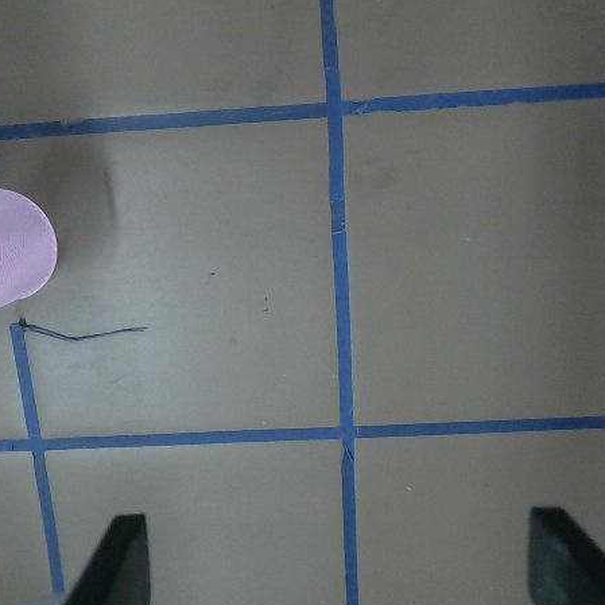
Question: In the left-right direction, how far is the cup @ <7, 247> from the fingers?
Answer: Left: 0.185 m.

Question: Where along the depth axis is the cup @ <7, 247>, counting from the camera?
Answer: 0.384 m.

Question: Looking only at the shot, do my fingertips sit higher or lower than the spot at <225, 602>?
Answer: Higher.

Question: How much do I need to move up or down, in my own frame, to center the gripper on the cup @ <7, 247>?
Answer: Up: 0.064 m.

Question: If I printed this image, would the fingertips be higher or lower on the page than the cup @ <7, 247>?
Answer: Lower.

